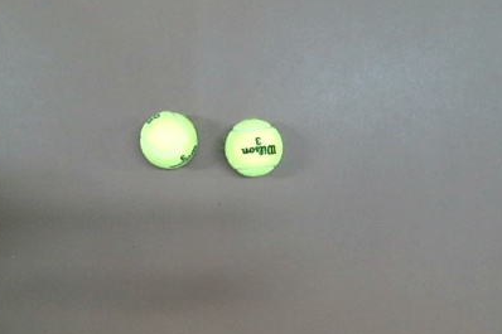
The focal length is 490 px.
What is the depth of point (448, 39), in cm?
58.8
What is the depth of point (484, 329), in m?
0.66
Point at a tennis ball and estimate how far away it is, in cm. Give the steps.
Pixel: (254, 144)
Edges: (225, 147), (281, 147)
Apparent size = 281 - 225 = 56 px
True size ≈ 6.6 cm
Distance from the camera = focal length * true size / apparent size = 490 * 6.6 / 56 = 57.8 cm
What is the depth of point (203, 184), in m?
0.63
